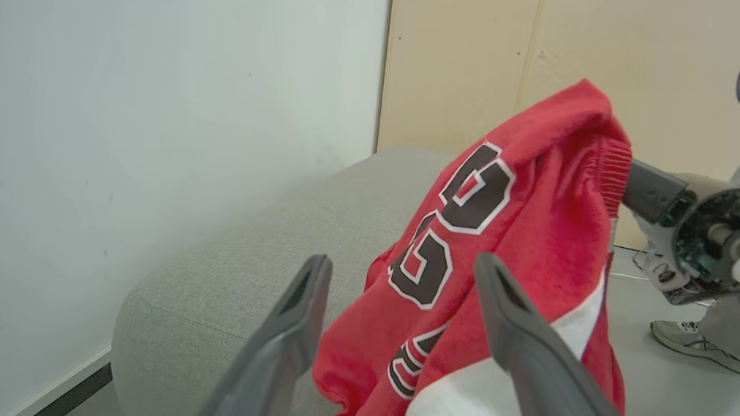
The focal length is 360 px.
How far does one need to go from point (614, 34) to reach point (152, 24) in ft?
4.638

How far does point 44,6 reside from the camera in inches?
19.56

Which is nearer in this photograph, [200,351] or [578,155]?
[578,155]

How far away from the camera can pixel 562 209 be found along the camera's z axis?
157 mm

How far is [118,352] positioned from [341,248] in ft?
1.003

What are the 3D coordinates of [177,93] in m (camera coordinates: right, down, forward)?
(-0.369, -0.219, 0.720)

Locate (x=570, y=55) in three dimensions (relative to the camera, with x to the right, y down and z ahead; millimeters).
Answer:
(749, -572, 1309)

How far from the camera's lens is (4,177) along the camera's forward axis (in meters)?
0.489

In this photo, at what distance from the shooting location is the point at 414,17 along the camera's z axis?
1467 millimetres

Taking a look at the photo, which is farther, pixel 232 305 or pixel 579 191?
pixel 232 305

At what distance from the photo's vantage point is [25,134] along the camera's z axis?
19.87 inches

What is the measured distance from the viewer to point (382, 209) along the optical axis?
0.642m

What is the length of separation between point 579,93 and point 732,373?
3.698 ft

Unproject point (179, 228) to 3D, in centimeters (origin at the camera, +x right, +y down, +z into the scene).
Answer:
(-40.8, 4.5, 78.7)

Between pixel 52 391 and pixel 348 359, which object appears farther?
pixel 52 391

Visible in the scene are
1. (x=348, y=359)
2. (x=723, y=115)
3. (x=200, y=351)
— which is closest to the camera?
(x=348, y=359)

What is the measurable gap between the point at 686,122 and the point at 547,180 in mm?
1550

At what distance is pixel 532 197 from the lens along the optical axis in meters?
0.158

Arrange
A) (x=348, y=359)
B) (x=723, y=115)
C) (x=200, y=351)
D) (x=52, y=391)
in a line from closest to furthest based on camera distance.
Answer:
(x=348, y=359) → (x=200, y=351) → (x=52, y=391) → (x=723, y=115)

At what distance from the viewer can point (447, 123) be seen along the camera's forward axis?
153.8 cm

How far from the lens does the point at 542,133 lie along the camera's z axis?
0.528ft

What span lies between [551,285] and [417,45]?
1.525 meters

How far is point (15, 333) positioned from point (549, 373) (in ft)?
2.447
